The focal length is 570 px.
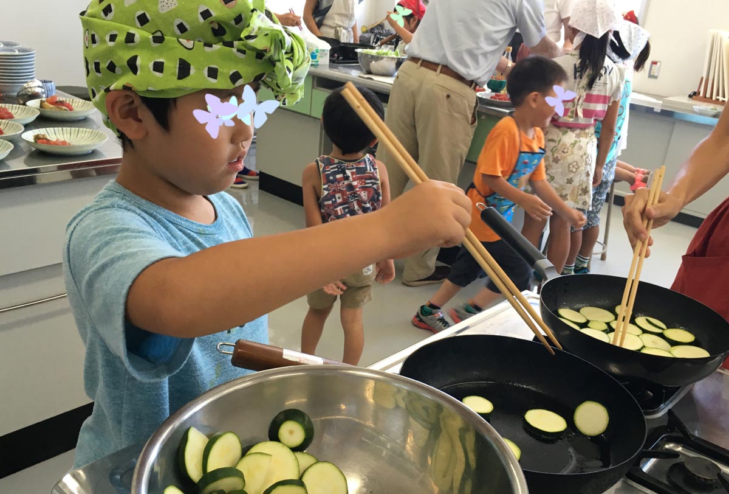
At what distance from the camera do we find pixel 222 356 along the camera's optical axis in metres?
0.88

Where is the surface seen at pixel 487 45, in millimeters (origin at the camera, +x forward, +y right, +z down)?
(2721, 585, -958)

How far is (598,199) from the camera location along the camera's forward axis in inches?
125

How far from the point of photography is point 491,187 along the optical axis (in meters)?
2.43

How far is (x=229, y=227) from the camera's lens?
942 millimetres

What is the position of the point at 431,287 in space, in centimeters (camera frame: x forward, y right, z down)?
(314, 37, 22)

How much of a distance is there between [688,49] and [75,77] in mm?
4639

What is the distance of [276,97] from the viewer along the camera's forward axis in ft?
2.66

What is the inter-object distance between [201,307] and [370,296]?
170 cm

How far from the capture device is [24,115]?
69.6 inches

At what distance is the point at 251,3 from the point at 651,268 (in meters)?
3.57

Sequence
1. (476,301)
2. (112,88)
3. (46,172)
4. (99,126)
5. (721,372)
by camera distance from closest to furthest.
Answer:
1. (112,88)
2. (721,372)
3. (46,172)
4. (99,126)
5. (476,301)

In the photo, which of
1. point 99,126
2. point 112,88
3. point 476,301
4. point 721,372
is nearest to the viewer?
point 112,88

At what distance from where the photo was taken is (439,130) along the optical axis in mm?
2834

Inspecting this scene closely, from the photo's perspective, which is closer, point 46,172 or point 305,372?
point 305,372

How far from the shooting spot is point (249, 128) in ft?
2.31

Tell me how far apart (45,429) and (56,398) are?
10cm

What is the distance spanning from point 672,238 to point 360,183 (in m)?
3.17

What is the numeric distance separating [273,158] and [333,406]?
3.47m

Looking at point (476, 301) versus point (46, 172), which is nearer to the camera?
point (46, 172)

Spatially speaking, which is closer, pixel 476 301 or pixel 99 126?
pixel 99 126

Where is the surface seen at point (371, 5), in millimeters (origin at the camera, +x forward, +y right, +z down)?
(6574, 80, -2768)

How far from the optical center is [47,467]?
1.69 m
